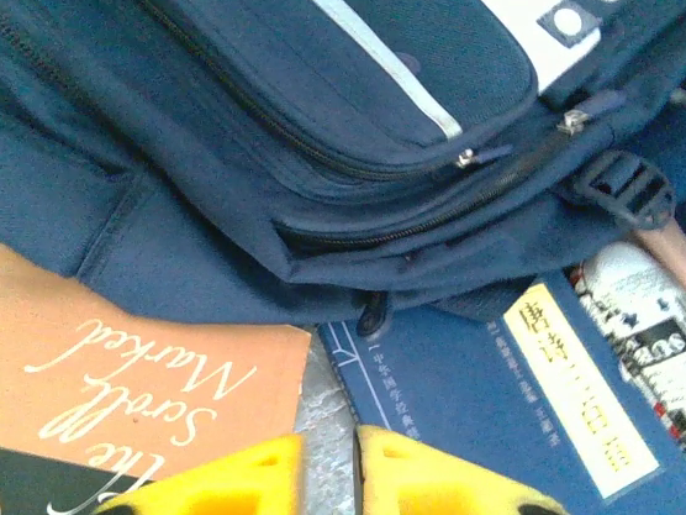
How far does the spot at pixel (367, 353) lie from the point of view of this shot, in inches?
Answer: 7.7 inches.
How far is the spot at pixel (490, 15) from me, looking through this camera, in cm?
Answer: 24.5 centimetres.
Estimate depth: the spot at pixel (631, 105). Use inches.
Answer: 9.8 inches.
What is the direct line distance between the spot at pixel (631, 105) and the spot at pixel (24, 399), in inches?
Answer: 11.4 inches.
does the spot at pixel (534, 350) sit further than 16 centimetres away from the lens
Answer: Yes.
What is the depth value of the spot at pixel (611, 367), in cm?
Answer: 22.5 centimetres.
